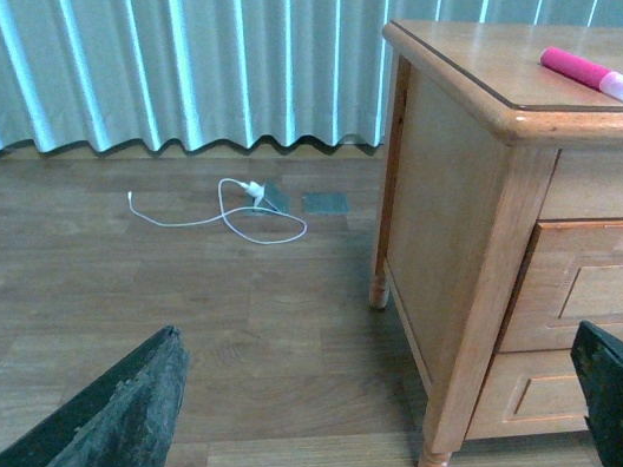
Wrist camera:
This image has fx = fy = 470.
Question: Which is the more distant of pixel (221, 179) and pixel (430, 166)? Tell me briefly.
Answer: Pixel (221, 179), by depth.

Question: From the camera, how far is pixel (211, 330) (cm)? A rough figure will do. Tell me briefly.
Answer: 86 centimetres from the camera.

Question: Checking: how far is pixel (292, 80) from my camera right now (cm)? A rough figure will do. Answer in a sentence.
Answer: It's roughly 143 centimetres from the lens.

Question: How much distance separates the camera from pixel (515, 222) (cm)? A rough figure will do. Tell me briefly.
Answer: Roughly 37 centimetres.

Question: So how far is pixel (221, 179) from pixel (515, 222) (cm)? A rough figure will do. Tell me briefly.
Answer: 108 centimetres or so.

